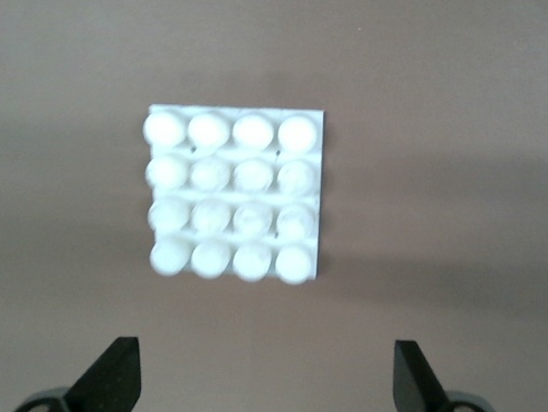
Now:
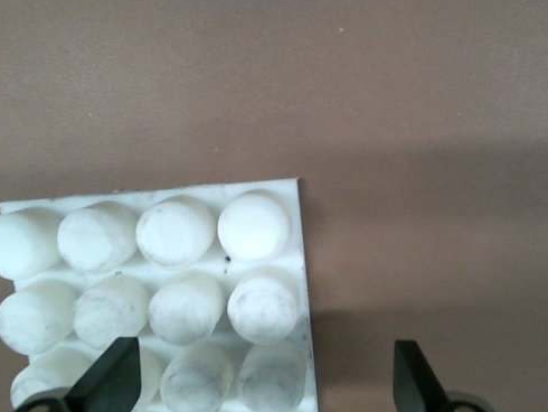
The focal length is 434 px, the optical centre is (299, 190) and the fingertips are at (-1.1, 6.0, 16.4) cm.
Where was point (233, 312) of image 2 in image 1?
[280, 179]
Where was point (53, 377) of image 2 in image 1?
[176, 205]
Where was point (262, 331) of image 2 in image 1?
[296, 189]
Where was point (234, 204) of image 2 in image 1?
[288, 120]
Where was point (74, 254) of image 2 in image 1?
[199, 136]
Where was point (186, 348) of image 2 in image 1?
[251, 197]
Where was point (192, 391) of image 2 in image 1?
[252, 220]
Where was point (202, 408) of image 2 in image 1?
[256, 231]
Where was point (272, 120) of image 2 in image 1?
[312, 75]
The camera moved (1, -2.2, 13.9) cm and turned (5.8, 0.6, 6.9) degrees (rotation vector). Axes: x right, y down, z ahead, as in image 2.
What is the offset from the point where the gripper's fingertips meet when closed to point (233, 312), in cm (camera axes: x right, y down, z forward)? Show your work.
Same point in image 1: (280, 179)
Lens distortion: small
Without the rotation = (280, 179) rotated by (-5.8, -0.6, -6.9) degrees = (277, 226)
Disparity in y = 226 − 312 = -86 px
Pixels from centre = 226 − 190 = 36 px
Depth = (focal length × move down − pixels from centre × move ahead) / disparity = (434 × (-2.2) − 36 × 13.9) / (-86) = (-954.8 − 500.4) / (-86) = -1455.2 / (-86) = 16.9 cm
Right of the camera = (x − centre x) × depth / focal length = (233 − 299) × 16.9 / 434 = -2.6 cm
Down from the camera = (y − centre y) × depth / focal length = (312 − 190) × 16.9 / 434 = 4.8 cm
Offset = (right, down, depth) − fingertips = (-2.6, 4.8, 16.9) − (-1.1, 6.0, 16.4) = (-1.5, -1.2, 0.5) cm
Between the fingers? maybe
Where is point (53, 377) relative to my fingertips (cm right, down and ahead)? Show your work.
Same point in image 1: (176, 205)
Lens distortion: small
Without the rotation = (176, 205) rotated by (-5.8, -0.6, -6.9) degrees = (175, 265)
Disparity in x = 175 − 53 = 122 px
Pixels from centre = 175 − 299 = -124 px
Depth = (focal length × move right − pixels from centre × move ahead) / disparity = (434 × 1 − (-124) × 13.9) / 122 = (434 − (-1723.6)) / 122 = 2157.6 / 122 = 17.7 cm
Right of the camera ≈ -10.2 cm
Down from the camera ≈ 7.7 cm
Offset = (right, down, depth) − fingertips = (-10.2, 7.7, 17.7) − (-1.1, 6.0, 16.4) = (-9.1, 1.7, 1.3) cm
Between the fingers? no
